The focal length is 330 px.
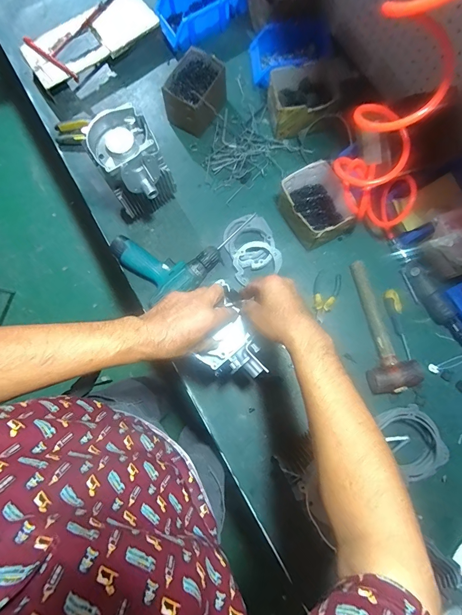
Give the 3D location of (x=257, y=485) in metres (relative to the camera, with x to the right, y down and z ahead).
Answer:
(0.053, 0.361, 0.678)

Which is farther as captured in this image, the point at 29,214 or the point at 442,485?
the point at 29,214

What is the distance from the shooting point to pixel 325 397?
1.168ft

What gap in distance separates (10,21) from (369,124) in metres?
1.093

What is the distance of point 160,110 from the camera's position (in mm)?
861

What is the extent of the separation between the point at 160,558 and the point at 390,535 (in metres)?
0.181

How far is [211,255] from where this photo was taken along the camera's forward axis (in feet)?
2.440

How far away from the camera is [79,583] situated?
18.6 centimetres

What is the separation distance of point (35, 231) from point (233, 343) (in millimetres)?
1455

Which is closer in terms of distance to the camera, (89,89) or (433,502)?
(433,502)

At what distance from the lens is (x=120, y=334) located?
15.92 inches

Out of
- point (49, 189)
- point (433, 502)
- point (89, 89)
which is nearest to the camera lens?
point (433, 502)

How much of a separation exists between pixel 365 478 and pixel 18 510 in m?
0.272

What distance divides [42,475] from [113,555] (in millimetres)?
79

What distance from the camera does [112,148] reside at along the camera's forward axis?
640 millimetres

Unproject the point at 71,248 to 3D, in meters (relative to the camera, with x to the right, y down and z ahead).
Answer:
(-0.734, -0.272, 1.540)

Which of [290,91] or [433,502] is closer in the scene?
[433,502]

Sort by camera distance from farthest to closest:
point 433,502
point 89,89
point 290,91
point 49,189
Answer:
1. point 49,189
2. point 89,89
3. point 290,91
4. point 433,502

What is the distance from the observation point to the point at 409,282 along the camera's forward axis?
28.29 inches

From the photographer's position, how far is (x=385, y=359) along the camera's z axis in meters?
0.684

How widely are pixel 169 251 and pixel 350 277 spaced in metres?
0.421

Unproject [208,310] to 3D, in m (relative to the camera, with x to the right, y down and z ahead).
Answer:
(-0.031, 0.004, 0.461)

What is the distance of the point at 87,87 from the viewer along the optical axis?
88.8 centimetres
